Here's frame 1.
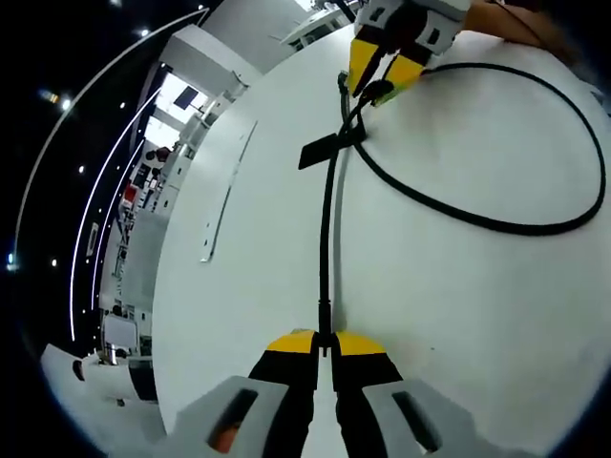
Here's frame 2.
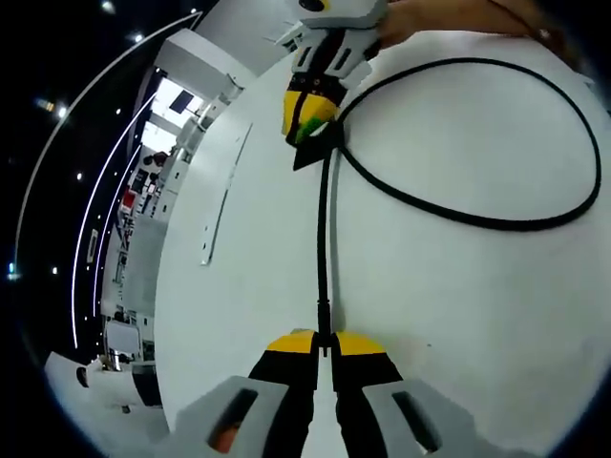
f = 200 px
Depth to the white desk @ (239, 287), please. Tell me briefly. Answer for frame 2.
20.5 cm or so.
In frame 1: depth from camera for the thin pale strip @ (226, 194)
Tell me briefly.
Roughly 30.5 cm from the viewpoint.
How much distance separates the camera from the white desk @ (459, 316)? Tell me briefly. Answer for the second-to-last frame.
I'd say 8.3 cm.
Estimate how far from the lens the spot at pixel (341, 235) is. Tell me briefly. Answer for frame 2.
Estimated at 14.5 cm.
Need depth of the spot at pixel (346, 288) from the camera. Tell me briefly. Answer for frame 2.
Roughly 12.9 cm.
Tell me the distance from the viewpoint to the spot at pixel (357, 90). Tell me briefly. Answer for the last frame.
I'd estimate 18.9 cm.
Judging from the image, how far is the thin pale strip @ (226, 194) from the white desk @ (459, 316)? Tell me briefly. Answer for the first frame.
approx 33.9 cm
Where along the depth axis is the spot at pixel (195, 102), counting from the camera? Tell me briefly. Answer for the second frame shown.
Roughly 380.4 cm.
